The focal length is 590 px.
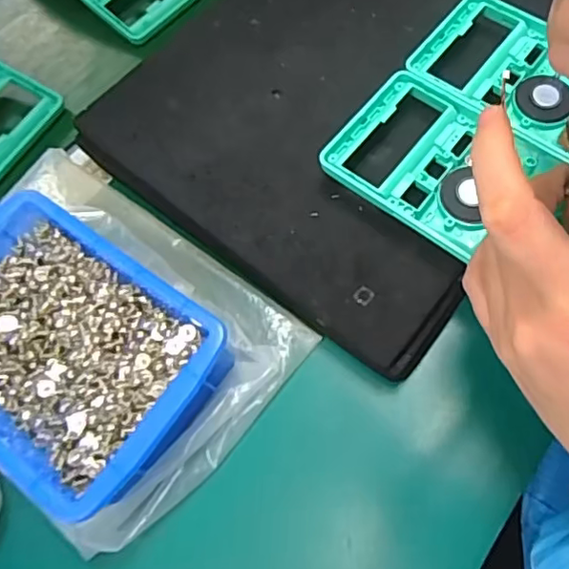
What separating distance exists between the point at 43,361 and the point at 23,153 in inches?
6.06

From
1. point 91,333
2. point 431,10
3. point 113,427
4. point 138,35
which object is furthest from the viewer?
point 138,35

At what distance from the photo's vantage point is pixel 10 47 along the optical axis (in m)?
0.468

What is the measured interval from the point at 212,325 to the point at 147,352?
0.047 meters

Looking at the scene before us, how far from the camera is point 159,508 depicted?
0.997ft

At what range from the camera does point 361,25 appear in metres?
0.371

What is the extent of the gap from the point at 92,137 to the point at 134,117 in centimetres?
2.7

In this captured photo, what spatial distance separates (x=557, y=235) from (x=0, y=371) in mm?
275

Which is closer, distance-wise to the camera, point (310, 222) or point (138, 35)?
point (310, 222)

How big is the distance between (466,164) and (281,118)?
0.384 feet

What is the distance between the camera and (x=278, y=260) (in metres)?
0.321

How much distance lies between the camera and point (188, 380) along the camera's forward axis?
0.286 metres

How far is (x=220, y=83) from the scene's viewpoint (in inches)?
14.62

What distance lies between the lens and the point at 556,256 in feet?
0.589

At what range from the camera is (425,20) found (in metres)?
0.361

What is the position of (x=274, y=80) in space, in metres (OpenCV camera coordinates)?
(-0.006, -0.130, 0.367)

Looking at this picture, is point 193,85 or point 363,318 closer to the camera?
point 363,318

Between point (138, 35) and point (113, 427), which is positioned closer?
point (113, 427)

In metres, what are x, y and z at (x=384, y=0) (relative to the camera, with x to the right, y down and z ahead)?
(0.067, -0.194, 0.375)

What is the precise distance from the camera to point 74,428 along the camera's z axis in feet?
0.997

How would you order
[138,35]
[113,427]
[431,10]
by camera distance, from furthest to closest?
[138,35]
[431,10]
[113,427]

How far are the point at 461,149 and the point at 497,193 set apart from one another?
138mm

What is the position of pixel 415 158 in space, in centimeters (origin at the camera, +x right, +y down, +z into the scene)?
(7.1, -6.9, 30.9)
